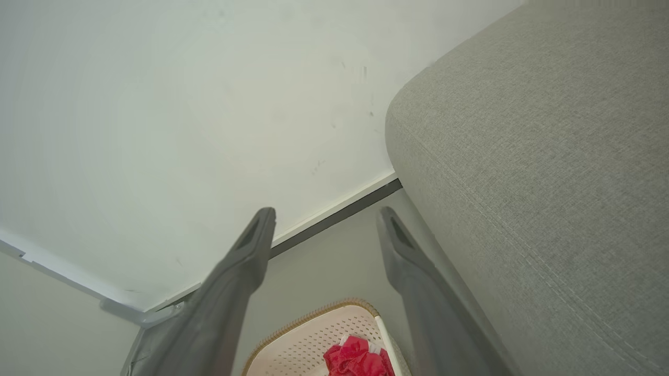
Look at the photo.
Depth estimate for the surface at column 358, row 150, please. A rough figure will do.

about 65 cm

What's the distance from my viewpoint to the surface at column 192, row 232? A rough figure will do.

about 76 cm

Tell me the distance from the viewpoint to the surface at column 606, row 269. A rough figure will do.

about 14 cm

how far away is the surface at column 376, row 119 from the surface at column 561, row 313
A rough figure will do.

about 53 cm

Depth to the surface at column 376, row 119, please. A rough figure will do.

about 61 cm

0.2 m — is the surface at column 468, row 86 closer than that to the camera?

no

